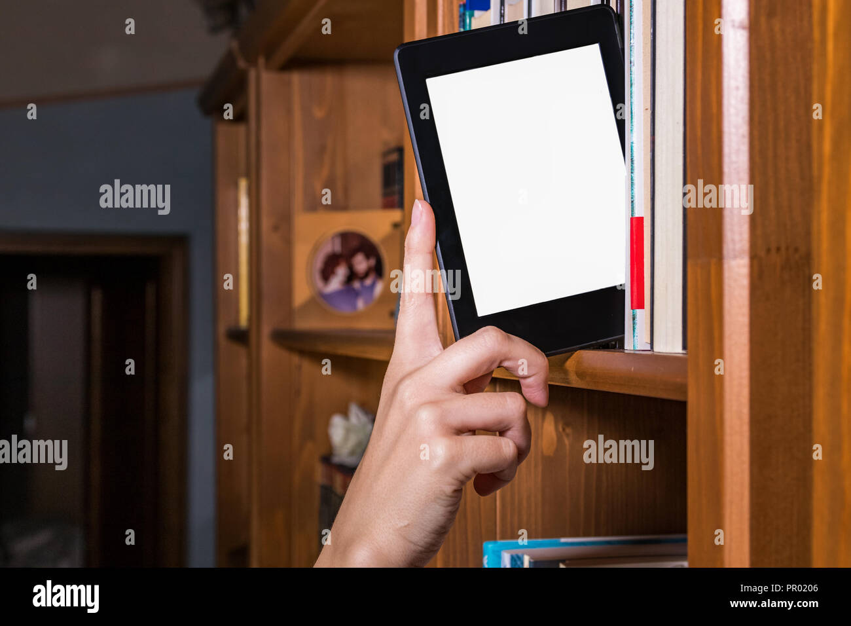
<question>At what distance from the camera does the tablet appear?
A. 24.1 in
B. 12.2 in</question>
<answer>A. 24.1 in</answer>
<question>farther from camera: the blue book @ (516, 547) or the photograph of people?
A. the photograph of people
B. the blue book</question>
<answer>A. the photograph of people</answer>
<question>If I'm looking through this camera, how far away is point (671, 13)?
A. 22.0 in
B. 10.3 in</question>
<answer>A. 22.0 in</answer>
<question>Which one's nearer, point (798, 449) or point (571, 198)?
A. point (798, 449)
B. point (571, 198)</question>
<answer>A. point (798, 449)</answer>
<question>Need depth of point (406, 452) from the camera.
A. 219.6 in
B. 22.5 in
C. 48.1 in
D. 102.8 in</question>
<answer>B. 22.5 in</answer>
